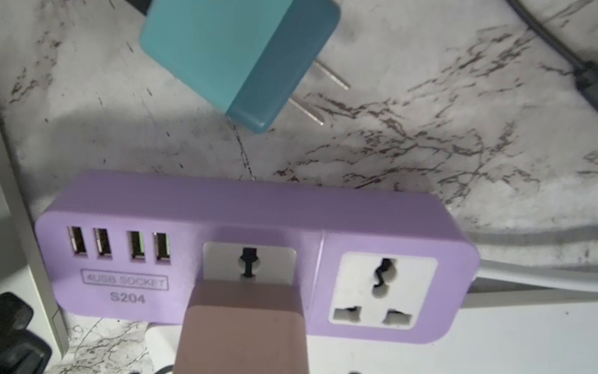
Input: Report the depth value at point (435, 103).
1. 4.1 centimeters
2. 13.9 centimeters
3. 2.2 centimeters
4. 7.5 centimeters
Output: 2.
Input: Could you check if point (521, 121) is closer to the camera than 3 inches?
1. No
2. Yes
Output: 1.
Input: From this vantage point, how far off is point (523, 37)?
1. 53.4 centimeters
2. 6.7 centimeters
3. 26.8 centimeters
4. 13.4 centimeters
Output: 4.
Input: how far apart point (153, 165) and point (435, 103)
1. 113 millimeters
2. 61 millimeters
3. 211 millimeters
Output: 1.
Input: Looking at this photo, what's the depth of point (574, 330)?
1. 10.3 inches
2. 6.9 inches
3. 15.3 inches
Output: 2.
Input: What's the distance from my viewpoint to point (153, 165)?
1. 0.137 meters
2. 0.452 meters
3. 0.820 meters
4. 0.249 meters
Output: 1.
